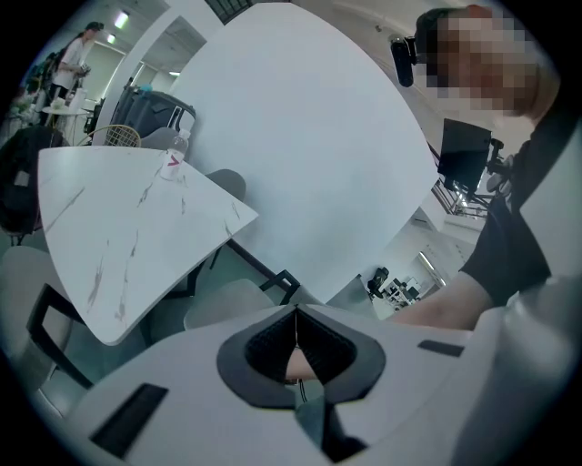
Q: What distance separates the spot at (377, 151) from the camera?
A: Roughly 101.0 cm
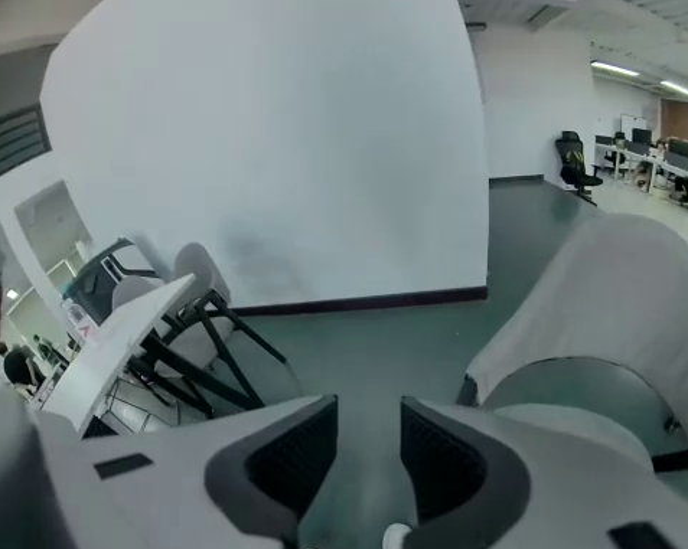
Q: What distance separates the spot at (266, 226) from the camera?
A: Roughly 124.4 cm
